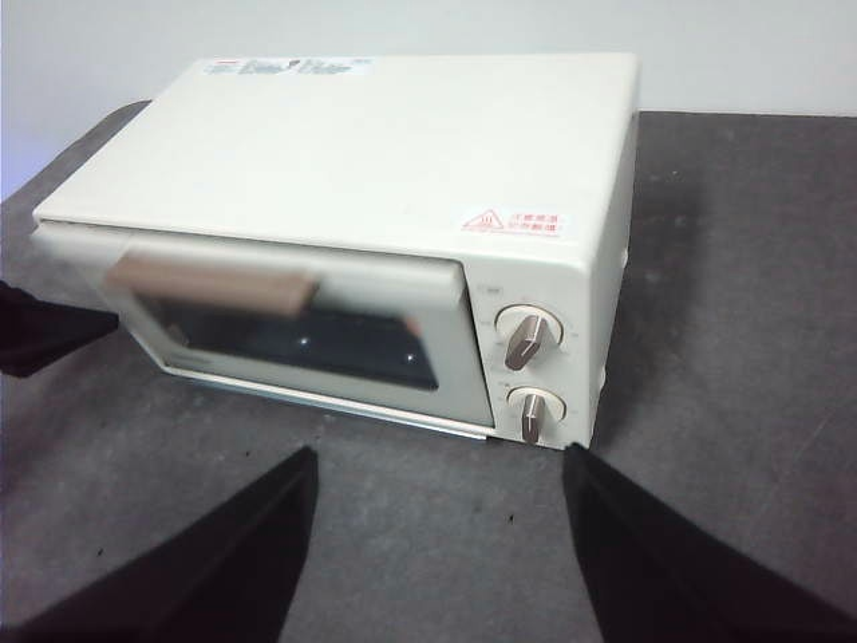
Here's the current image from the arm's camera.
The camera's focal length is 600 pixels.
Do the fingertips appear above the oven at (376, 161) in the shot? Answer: No.
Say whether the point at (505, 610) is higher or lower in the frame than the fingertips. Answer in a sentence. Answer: In the frame, the point at (505, 610) appears lower than the fingertips.
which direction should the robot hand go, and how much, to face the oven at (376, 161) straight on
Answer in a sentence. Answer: Depth aside, aligning with the oven needs a move of 0.038 m to the left and 0.029 m up.
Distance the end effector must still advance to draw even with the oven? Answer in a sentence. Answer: The axial distance from the jaws to the oven is 0.270 m.
